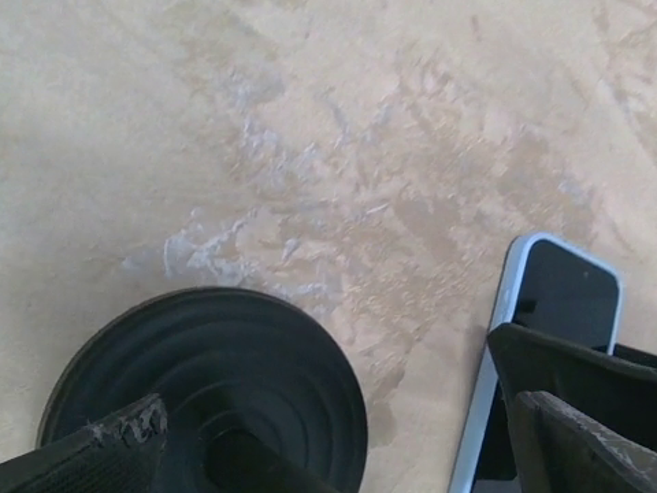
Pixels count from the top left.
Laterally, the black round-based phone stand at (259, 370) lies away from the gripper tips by 3.5 cm left.
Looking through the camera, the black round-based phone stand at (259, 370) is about 20.6 cm away.
